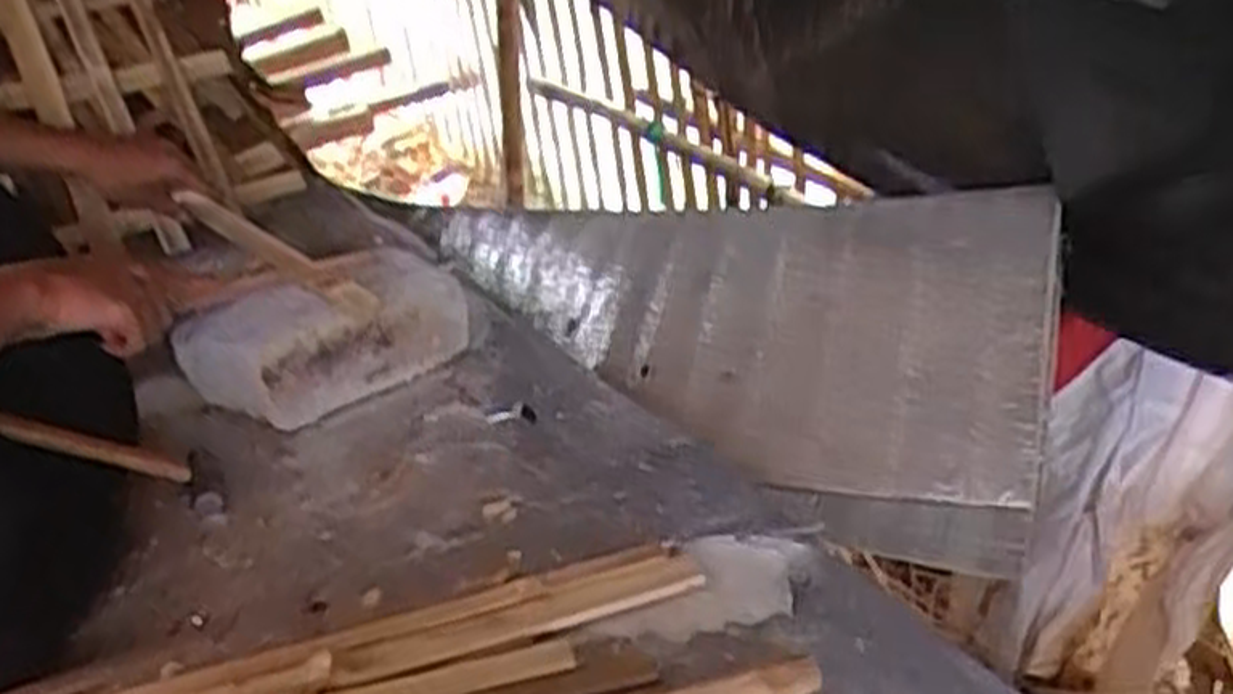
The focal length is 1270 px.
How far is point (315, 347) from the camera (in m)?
1.105
